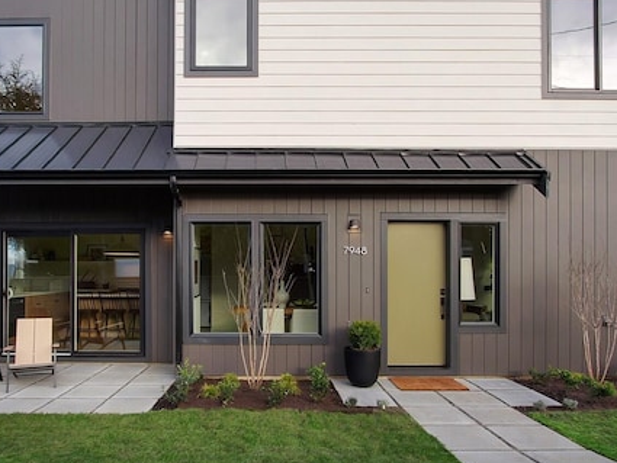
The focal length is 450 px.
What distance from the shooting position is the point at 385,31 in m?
6.66

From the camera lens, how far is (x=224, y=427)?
13.5 ft

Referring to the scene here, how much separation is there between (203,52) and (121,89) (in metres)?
1.83

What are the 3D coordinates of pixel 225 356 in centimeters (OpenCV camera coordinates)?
(-117, 176, 612)

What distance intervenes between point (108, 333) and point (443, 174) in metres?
5.77

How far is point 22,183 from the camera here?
18.6ft

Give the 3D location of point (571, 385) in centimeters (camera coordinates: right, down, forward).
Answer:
(334, 198, 583)

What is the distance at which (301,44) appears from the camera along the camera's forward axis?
6.59 metres

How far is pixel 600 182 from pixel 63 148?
771 cm

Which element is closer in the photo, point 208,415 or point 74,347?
point 208,415

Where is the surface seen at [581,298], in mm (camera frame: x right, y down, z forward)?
(3606, 904, 6148)

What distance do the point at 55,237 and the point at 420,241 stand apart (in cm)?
587

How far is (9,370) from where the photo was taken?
5.45 meters

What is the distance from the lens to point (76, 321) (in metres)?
7.16

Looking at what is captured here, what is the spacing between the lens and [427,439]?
3987 mm

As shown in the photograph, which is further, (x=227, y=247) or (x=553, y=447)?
(x=227, y=247)

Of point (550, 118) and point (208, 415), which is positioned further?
point (550, 118)

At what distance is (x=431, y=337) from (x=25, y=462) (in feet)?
16.7

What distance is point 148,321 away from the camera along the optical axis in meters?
7.13

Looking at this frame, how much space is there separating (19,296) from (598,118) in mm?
9338

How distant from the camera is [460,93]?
6702 mm
